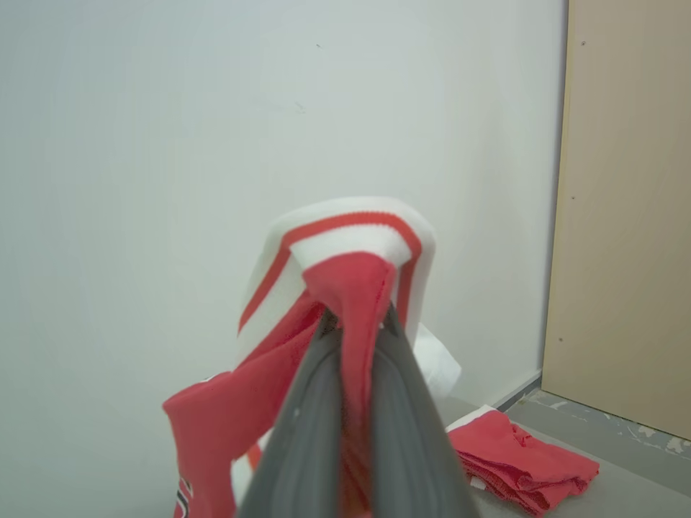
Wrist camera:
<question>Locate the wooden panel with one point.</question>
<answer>(682, 216)</answer>
